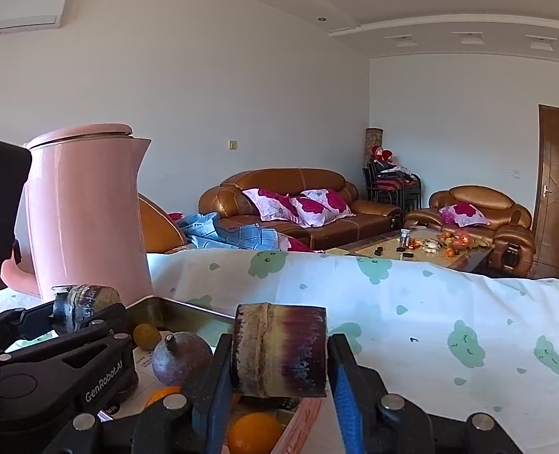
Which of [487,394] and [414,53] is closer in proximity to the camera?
[487,394]

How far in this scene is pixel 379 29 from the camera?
10.661ft

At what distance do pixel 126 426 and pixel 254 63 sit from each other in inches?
134.16

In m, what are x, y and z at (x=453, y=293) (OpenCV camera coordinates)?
(0.207, 0.074, 0.319)

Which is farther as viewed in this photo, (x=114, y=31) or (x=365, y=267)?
(x=114, y=31)

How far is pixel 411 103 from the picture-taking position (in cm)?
403.1

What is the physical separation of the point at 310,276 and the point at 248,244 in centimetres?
117.9

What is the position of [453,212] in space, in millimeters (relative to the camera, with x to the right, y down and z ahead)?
(1945, -210, 3098)

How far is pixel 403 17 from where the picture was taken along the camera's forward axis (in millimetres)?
2951

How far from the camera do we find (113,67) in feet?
6.48

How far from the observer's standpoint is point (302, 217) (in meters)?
2.62

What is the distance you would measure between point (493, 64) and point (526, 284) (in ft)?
14.64

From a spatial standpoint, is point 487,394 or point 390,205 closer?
point 487,394

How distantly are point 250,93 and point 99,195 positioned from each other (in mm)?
3034

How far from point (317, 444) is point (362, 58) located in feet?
16.81

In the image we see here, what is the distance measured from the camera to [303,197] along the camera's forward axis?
2.92 meters

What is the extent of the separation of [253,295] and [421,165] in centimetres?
433.5

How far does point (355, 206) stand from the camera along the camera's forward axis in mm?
3528

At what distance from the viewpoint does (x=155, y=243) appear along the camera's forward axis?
115.2cm

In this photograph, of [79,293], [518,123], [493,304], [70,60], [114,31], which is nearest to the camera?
[79,293]

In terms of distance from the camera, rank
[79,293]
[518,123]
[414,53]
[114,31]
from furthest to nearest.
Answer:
[414,53] > [518,123] > [114,31] > [79,293]

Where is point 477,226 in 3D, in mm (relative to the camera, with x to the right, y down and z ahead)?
(2183, -64, 2920)

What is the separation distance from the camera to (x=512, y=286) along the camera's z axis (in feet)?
1.03
